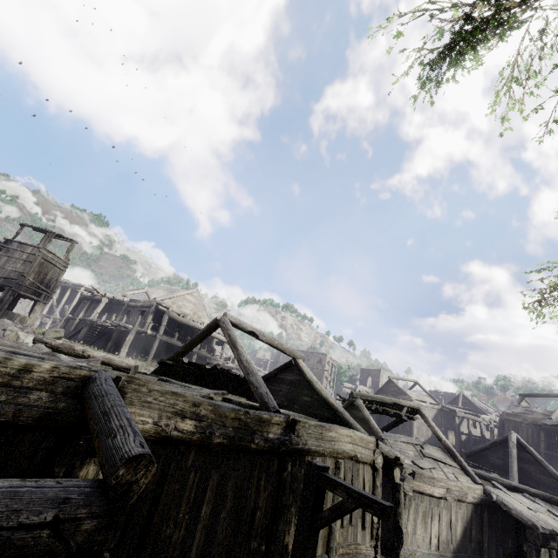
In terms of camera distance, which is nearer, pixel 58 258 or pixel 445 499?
pixel 445 499

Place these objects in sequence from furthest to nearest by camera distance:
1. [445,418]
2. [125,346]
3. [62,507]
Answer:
[445,418] > [125,346] > [62,507]

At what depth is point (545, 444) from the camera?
27.3m

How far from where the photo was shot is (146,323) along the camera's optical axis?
82.1 ft

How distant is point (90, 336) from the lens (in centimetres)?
2842

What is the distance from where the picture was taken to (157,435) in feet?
16.0

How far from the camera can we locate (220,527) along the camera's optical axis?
5488 mm

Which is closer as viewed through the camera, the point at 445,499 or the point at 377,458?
the point at 377,458

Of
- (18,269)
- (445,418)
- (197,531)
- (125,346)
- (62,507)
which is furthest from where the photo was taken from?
(445,418)

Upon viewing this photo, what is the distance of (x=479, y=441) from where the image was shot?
37.8 m

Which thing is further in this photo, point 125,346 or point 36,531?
point 125,346

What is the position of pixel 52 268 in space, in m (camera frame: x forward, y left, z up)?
(25.11, 20.36, 0.90)

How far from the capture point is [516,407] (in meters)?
33.6

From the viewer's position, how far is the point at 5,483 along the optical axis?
2.23m

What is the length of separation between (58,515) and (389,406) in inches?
791

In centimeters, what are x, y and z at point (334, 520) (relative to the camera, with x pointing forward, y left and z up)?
(427, -85, -369)

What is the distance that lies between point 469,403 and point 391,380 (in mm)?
14297

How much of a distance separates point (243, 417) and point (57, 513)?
14.2ft

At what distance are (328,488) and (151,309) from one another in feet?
81.0

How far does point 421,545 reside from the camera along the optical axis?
12.5 m

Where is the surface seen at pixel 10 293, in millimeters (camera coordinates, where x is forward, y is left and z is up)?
(21859, 21005, -1127)

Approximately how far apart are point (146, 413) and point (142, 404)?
0.55 ft

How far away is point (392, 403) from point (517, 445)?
11539 mm
